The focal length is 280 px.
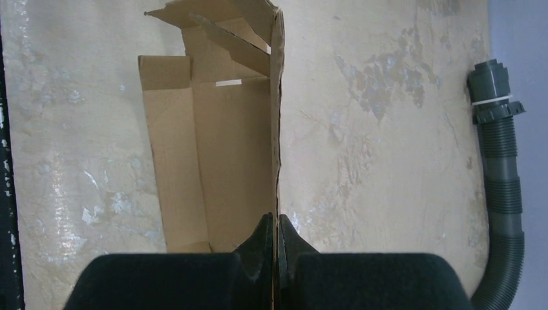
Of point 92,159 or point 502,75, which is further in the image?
point 502,75

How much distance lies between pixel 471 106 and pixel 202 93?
47.1 cm

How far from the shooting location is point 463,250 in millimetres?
488

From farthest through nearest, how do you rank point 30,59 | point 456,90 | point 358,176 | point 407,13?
1. point 456,90
2. point 407,13
3. point 358,176
4. point 30,59

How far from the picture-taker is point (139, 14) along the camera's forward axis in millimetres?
301

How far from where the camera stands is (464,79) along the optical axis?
48.9cm

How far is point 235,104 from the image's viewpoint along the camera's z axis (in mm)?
269

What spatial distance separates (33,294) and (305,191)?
0.304 m

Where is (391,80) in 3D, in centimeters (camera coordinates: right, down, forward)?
(17.1, -12.0, 42.7)

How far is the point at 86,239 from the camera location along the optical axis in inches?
11.14

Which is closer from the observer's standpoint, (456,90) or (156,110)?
(156,110)

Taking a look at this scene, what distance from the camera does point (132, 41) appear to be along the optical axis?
0.298 meters

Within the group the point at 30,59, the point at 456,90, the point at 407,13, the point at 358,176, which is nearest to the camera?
the point at 30,59

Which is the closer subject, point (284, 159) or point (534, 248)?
point (284, 159)

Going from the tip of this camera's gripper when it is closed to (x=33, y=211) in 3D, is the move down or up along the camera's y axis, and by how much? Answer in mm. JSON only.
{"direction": "down", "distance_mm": 25}

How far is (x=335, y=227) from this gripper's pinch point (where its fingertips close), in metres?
0.265

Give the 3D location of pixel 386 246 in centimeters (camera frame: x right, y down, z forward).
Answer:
(16.3, 13.3, 42.5)

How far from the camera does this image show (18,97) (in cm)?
26.3

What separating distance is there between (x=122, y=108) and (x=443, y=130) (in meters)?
0.476

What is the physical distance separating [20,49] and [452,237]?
2.071 ft

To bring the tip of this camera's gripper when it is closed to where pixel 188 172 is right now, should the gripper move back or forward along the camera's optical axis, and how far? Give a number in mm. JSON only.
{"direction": "forward", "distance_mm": 149}

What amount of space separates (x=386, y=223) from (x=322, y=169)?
13.9 cm

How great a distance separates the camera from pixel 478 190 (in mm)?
502

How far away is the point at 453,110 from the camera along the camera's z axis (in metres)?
0.478

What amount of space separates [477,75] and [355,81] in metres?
0.231

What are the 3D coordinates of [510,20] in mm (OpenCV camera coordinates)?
(426, -255, 511)

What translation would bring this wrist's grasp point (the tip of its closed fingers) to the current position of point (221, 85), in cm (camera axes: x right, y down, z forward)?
(-5.4, -9.7, 12.4)
